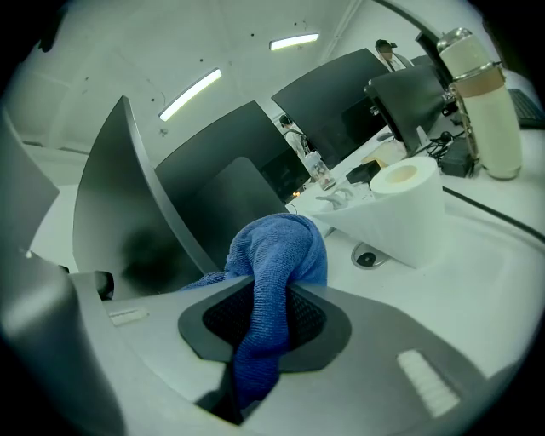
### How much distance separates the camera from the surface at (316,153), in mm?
534 mm

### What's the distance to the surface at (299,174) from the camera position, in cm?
45.8 cm

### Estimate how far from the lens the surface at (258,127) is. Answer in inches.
16.0 in

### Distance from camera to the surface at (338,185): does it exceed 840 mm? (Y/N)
N

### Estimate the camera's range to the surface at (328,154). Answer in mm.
450 mm

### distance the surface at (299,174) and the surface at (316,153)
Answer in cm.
18.1 cm

